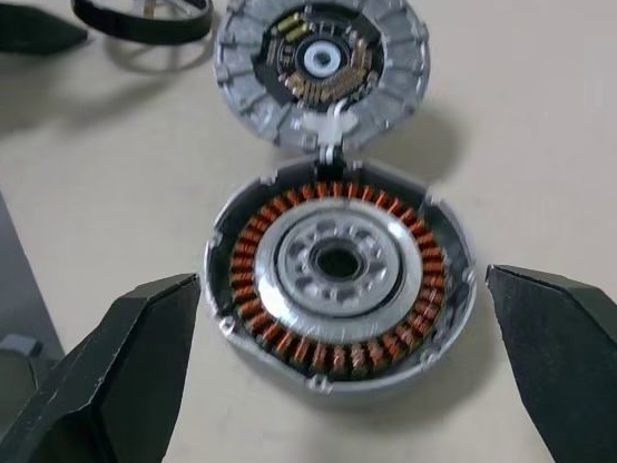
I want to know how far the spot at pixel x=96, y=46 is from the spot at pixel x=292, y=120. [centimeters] Roughly 16.7 centimetres.
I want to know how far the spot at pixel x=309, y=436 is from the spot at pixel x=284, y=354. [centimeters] Roughly 2.9 centimetres.
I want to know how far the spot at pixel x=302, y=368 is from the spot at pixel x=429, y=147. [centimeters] Roughly 12.5 centimetres.
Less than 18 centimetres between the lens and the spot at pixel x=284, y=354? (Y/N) Y
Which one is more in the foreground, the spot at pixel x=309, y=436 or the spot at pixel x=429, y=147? Going with the spot at pixel x=309, y=436.
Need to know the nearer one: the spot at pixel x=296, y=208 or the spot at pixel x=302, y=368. Looks like the spot at pixel x=302, y=368.
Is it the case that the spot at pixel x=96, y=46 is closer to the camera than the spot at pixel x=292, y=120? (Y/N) N
